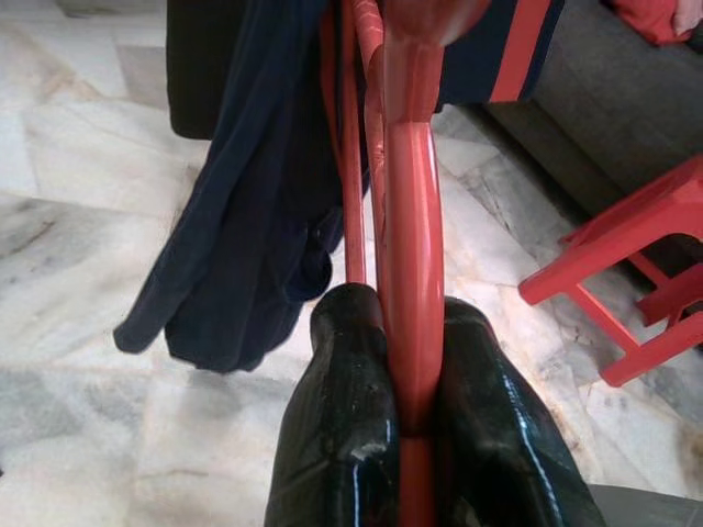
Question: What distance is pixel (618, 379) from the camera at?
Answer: The distance between the camera and pixel (618, 379) comes out to 1076 millimetres.

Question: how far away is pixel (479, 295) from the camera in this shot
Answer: Pixel (479, 295) has a depth from the camera of 1053 millimetres.

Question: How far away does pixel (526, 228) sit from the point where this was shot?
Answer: From where the picture was taken, pixel (526, 228) is about 1258 millimetres away.

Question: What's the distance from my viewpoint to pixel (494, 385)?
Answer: The range from the camera to pixel (494, 385) is 63 millimetres.

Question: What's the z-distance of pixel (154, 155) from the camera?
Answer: From the lens, pixel (154, 155) is about 929 millimetres away.

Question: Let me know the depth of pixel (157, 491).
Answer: Relative to the camera, pixel (157, 491) sits at a depth of 634 millimetres.

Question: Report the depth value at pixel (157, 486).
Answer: Looking through the camera, pixel (157, 486) is about 637 millimetres away.

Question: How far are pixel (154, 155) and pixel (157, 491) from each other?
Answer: Measured in 3D, the distance from pixel (154, 155) to pixel (157, 491) is 643 millimetres.

